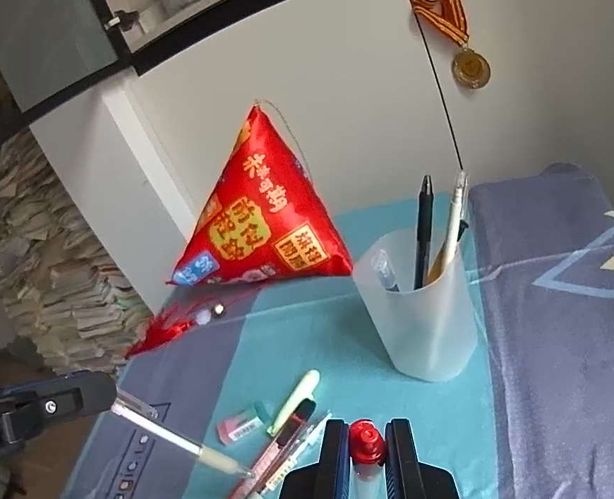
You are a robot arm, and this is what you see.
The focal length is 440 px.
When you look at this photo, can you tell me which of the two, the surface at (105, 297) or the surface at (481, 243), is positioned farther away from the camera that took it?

surface at (105, 297)

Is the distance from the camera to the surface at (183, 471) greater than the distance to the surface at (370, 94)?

Nope

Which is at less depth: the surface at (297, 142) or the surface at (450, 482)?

surface at (450, 482)

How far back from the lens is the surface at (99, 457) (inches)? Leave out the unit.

15

